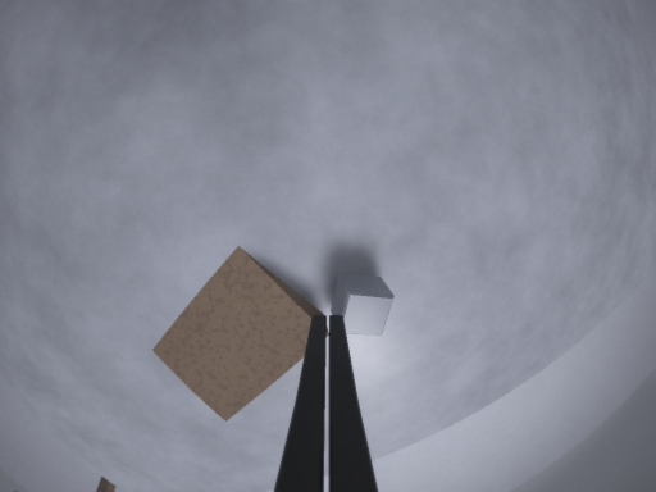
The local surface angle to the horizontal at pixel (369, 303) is 1°.
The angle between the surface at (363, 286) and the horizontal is 90°.
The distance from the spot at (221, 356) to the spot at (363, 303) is 109 mm.
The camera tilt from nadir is 21°.
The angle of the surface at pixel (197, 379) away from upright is 71°.
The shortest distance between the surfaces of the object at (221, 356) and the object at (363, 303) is 5 mm.
